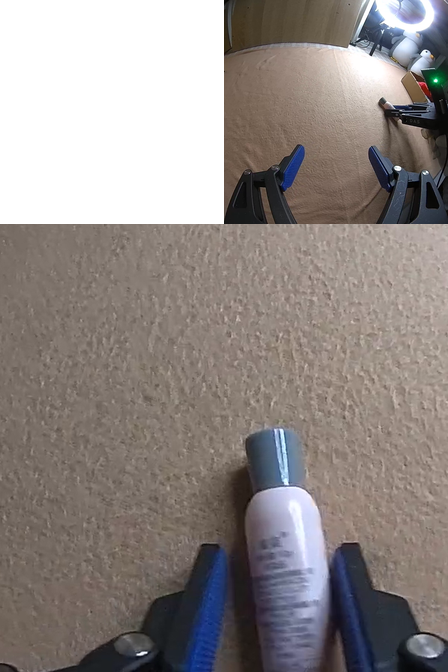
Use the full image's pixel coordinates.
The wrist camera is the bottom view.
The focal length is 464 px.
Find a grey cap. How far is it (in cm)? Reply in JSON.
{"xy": [276, 461], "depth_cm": 12.3}
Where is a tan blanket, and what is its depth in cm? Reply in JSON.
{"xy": [276, 256], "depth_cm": 17.1}
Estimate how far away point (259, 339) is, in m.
0.157
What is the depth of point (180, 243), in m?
0.178
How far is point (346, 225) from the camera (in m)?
0.174
